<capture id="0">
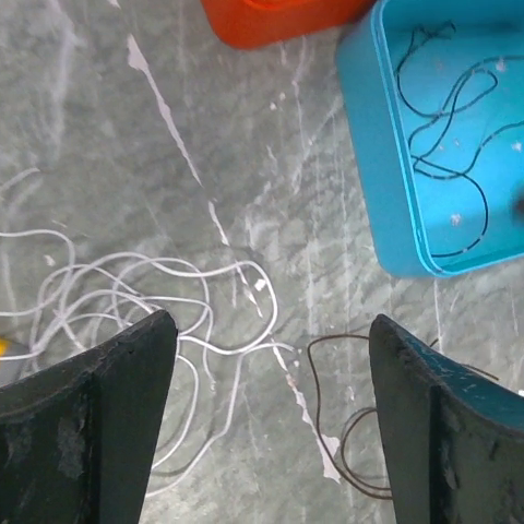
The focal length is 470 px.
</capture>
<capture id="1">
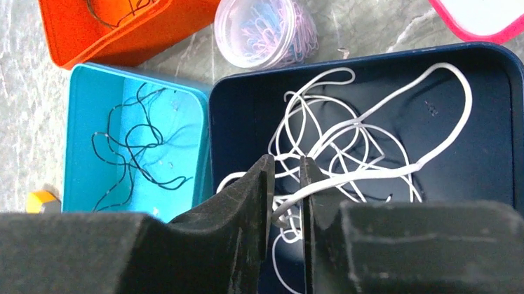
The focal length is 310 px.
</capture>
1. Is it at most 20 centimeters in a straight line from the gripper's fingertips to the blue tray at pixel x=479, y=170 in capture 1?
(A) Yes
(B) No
A
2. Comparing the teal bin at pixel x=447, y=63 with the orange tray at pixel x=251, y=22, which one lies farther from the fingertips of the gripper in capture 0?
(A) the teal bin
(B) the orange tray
A
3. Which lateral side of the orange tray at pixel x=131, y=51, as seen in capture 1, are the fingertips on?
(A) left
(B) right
B
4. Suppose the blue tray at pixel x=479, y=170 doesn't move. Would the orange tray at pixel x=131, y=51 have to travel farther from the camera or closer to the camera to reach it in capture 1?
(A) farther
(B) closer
B
